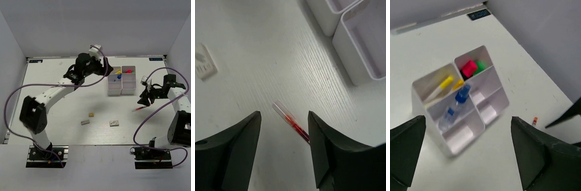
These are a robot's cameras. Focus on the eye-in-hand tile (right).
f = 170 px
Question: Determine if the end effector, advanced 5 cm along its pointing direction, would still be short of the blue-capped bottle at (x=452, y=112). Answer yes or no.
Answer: Yes

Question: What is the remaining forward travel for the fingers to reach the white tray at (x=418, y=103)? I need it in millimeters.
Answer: About 103 mm

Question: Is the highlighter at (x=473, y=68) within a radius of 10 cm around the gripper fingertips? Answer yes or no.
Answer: No

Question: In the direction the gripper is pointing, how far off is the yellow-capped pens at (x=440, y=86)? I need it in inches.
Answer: About 6.6 in

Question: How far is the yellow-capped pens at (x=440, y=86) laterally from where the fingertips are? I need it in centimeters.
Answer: Left by 6.6 cm

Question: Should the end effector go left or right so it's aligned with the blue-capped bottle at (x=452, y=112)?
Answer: Left

